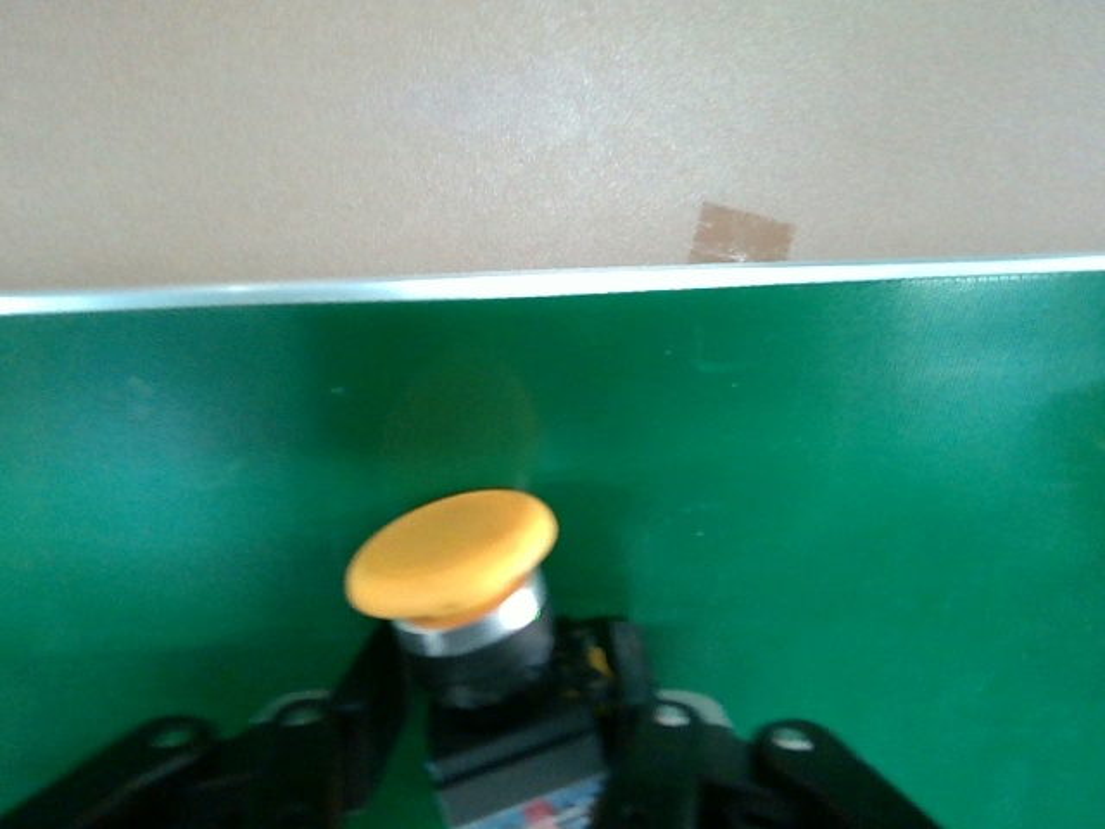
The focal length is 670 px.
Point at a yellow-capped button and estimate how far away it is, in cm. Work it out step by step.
Position in the image: (442, 565)
Edge pixels: (358, 607), (549, 511)
Span in pixels = √((549 − 358)² + (607 − 511)²) = 214 px
Physical span ≈ 4.0 cm
Distance from the camera = focal length × physical span ÷ span in pixels = 670 × 4.0 ÷ 214 = 12.5 cm
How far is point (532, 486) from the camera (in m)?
0.140
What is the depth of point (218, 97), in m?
0.175
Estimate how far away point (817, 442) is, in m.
0.142
